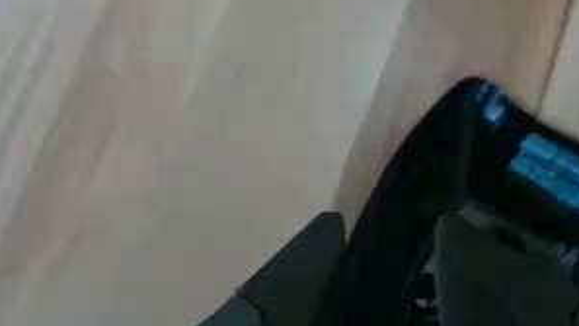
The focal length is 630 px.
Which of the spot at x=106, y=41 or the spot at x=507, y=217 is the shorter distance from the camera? the spot at x=507, y=217
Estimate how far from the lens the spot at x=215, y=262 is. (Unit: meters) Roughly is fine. 0.16 m
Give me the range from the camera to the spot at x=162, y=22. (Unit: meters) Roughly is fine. 0.16 m
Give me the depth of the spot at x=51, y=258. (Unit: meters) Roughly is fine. 0.16 m
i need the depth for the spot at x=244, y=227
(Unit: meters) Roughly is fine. 0.16 m
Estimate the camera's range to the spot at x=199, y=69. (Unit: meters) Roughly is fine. 0.16 m
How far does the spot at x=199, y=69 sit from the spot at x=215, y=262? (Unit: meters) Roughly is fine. 0.05 m
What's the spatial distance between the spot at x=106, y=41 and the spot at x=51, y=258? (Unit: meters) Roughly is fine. 0.05 m
